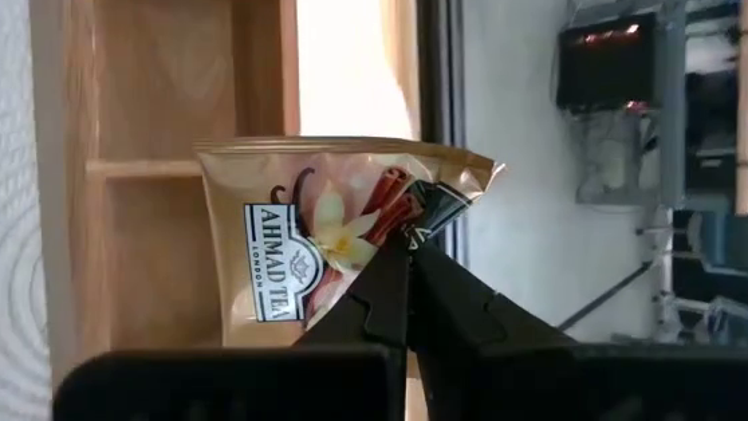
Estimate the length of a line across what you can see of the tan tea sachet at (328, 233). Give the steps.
Real size ≈ 5.9 cm
Edge pixels: (215, 249), (457, 216)
Apparent size = √((457 − 215)² + (249 − 216)²) = 244 px
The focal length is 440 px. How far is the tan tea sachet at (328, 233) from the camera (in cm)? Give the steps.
Depth = focal length × real size ÷ apparent size = 440 × 5.9 ÷ 244 = 10.6 cm
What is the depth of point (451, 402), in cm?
6.9
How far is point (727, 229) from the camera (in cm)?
292.5
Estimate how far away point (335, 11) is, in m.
0.245
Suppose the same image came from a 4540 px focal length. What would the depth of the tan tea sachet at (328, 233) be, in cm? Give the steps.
Depth = focal length × real size ÷ apparent size = 4540 × 5.9 ÷ 244 = 109.8 cm
